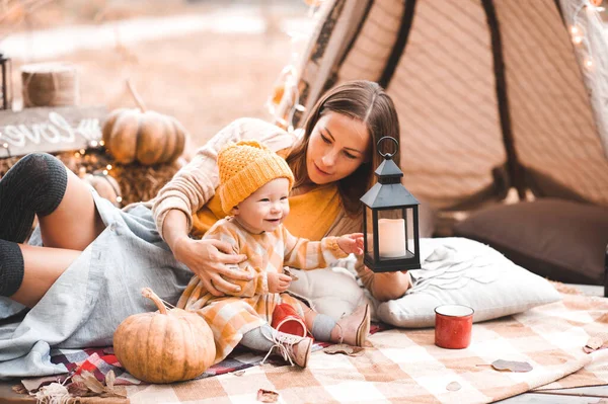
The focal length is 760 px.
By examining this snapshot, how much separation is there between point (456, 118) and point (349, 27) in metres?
0.91

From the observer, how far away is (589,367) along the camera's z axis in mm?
2299

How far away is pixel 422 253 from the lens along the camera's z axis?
2.87 m

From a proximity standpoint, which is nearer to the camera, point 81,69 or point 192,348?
point 192,348

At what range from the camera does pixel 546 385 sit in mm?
2174

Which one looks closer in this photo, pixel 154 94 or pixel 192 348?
pixel 192 348

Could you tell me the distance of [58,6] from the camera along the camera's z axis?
8211mm

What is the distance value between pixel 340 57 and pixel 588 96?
1.01 m

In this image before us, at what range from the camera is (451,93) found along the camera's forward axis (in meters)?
3.66

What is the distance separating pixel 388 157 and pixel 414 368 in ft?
2.05

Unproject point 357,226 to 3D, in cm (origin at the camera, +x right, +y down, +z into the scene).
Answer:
(19, 9, 268)

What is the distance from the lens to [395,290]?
2590mm

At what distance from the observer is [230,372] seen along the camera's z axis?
2193mm

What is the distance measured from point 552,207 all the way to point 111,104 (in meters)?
4.02

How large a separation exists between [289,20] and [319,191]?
608 centimetres

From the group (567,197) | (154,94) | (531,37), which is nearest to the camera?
(531,37)

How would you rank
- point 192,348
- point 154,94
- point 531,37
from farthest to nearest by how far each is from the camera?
1. point 154,94
2. point 531,37
3. point 192,348

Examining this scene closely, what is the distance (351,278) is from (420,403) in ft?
2.41

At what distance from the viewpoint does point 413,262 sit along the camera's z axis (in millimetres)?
2258

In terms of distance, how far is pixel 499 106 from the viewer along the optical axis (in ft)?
12.1

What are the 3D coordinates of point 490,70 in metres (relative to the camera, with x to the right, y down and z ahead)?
(0.87, -0.61, 3.54)

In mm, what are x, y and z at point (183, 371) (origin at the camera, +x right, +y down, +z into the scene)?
(-326, 459, 2068)

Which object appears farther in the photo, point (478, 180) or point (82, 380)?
point (478, 180)
